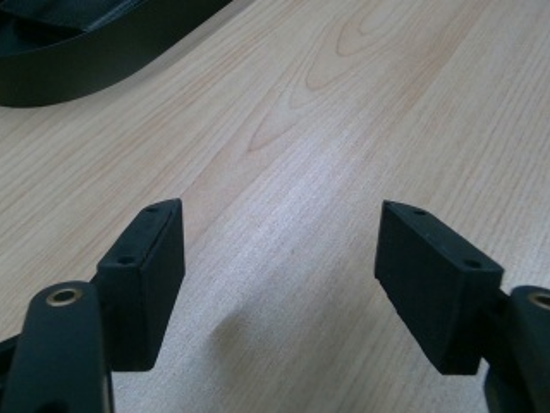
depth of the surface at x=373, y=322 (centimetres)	11
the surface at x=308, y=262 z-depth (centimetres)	13
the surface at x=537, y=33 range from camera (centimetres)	19
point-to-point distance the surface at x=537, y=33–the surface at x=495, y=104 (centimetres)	6
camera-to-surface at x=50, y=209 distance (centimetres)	15
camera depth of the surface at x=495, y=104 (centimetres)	16
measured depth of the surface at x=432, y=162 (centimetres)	15
